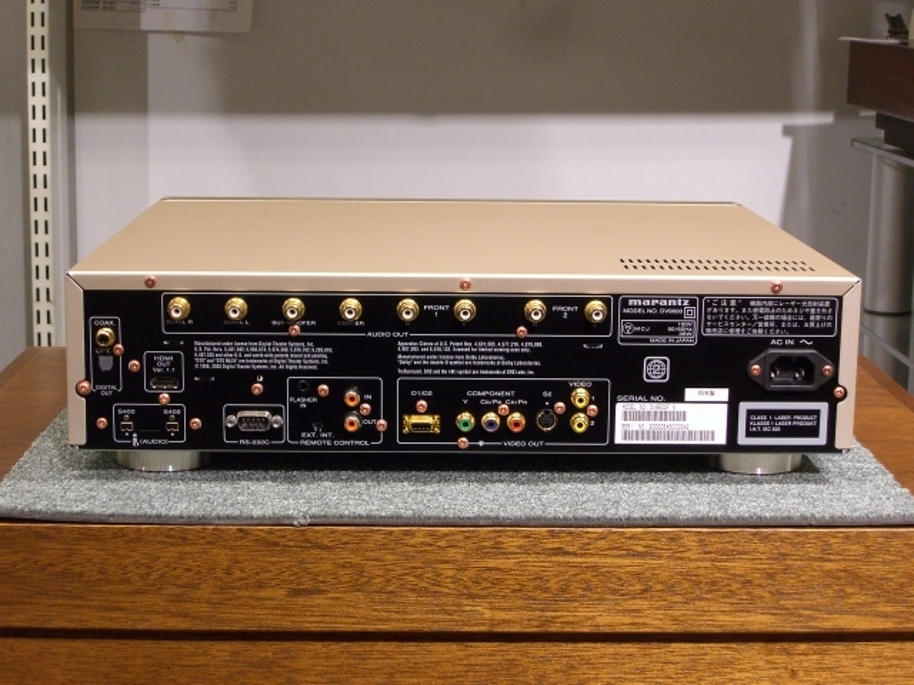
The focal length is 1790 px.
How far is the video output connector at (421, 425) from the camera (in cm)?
100.3
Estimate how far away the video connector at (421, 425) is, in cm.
100.3
